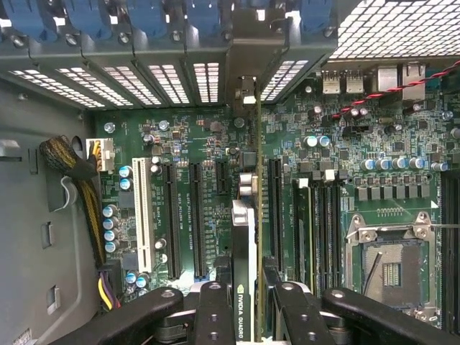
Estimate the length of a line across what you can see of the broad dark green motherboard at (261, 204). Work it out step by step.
Real size ≈ 27.6 cm
Endpoints: (102, 203), (441, 207)
Apparent size = √((441 − 102)² + (207 − 203)²) = 339 px
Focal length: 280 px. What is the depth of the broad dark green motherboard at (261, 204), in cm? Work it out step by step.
Depth = focal length × real size ÷ apparent size = 280 × 27.6 ÷ 339 = 22.8 cm
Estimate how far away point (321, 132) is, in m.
0.226
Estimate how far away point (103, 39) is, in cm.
10.8
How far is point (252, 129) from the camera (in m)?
0.224
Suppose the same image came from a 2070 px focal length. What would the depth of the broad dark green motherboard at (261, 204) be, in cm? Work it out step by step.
Depth = focal length × real size ÷ apparent size = 2070 × 27.6 ÷ 339 = 168.5 cm
